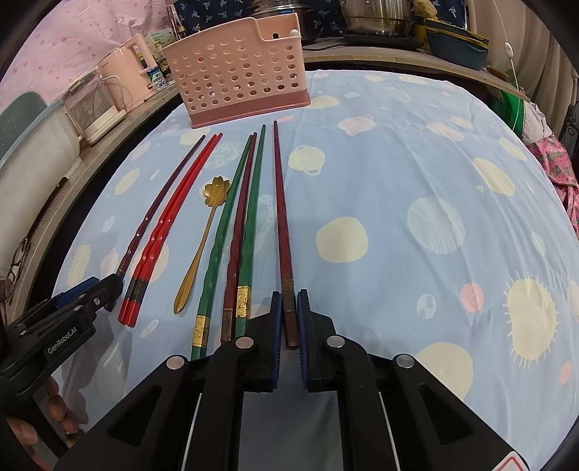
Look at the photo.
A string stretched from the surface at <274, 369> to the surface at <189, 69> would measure 33.9 centimetres.
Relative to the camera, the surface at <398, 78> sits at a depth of 31.9 centimetres.
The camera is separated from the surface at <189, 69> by 21.1 centimetres.
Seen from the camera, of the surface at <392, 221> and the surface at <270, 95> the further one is the surface at <270, 95>.
